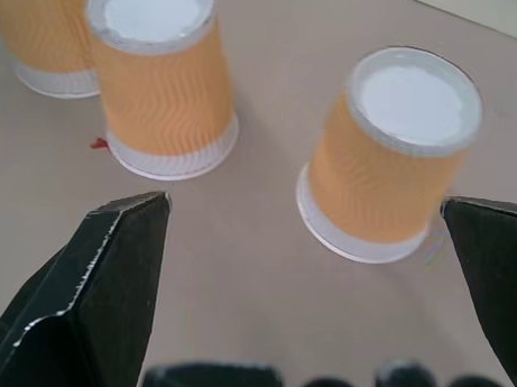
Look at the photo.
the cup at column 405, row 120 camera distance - 16.8 centimetres
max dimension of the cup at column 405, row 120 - 10.3 centimetres
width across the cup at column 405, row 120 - 5.7 centimetres
